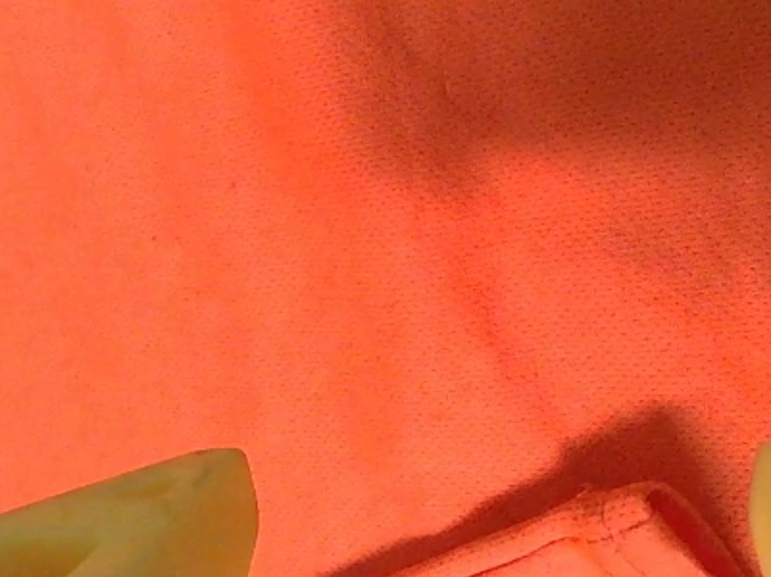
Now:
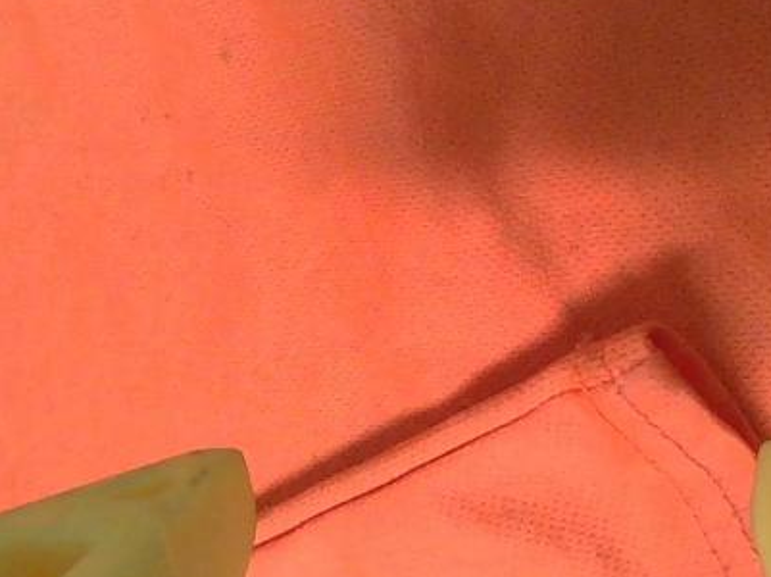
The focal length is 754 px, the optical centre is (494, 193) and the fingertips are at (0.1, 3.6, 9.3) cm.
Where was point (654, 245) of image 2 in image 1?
[647, 393]
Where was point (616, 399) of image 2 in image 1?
[615, 555]
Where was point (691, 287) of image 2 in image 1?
[685, 442]
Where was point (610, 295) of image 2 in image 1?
[606, 439]
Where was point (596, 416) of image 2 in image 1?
[595, 565]
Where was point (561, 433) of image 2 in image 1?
[560, 576]
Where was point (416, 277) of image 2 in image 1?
[417, 409]
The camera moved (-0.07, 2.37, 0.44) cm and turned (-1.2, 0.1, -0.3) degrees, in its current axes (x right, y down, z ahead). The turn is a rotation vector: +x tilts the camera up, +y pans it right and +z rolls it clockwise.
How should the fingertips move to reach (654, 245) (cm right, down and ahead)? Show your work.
In image 1: (647, 393)
Lens distortion: small
Without the rotation = (647, 393) rotated by (1.2, -0.1, 0.3) degrees = (644, 377)
Shift in y = 377 − 245 = 132 px
Pixels from centre = 377 − 193 = 184 px
Depth = (focal length × move down − pixels from centre × move ahead) ÷ shift = (754 × 2.37 − 184 × 0.44) ÷ 132 = (1786.98 − 80.96) ÷ 132 = 1706.02 ÷ 132 = 12.9 cm
Right of the camera = (x − centre x) × depth ÷ focal length = (654 − 494) × 12.9 ÷ 754 = 2.7 cm
Down from the camera = (y − centre y) × depth ÷ focal length = (245 − 193) × 12.9 ÷ 754 = 0.9 cm
From the fingertips = (right, down, depth) − fingertips = (2.7, 0.9, 12.9) − (0.1, 3.6, 9.3) = (2.6, -2.7, 3.6) cm
Between the fingers? no
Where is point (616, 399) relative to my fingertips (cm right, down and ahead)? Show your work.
In image 1: (615, 555)
Lens distortion: small
Without the rotation = (615, 555) rotated by (1.2, -0.1, 0.3) degrees = (611, 536)
Shift in y = 536 − 399 = 137 px
Pixels from centre = 536 − 193 = 343 px
Depth = (focal length × move down − pixels from centre × move ahead) ÷ shift = (754 × 2.37 − 343 × 0.44) ÷ 137 = (1786.98 − 150.92) ÷ 137 = 1636.06 ÷ 137 = 11.9 cm
Right of the camera = (x − centre x) × depth ÷ focal length = (616 − 494) × 11.9 ÷ 754 = 1.9 cm
Down from the camera = (y − centre y) × depth ÷ focal length = (399 − 193) × 11.9 ÷ 754 = 3.3 cm
From the fingertips = (right, down, depth) − fingertips = (1.9, 3.3, 11.9) − (0.1, 3.6, 9.3) = (1.8, -0.3, 2.6) cm
Between the fingers? no
